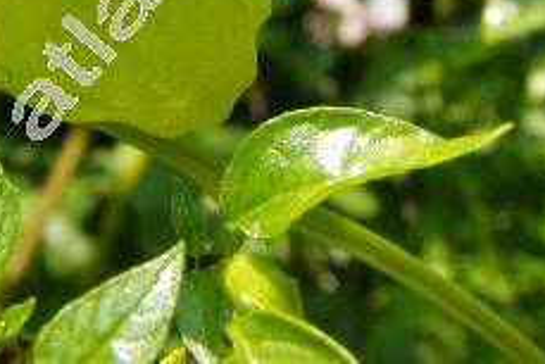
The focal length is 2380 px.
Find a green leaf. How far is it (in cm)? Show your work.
Pixel: (324, 162)
Endpoints: (222, 189), (508, 127)
Size in the image = √((508 - 222)² + (189 - 127)²) = 293 px
Real size ≈ 3.0 cm
Depth = focal length × real size / size in the image = 2380 × 3.0 / 293 = 24.4 cm
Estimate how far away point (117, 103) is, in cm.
25.6
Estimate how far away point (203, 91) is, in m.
0.258
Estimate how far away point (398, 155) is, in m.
0.239
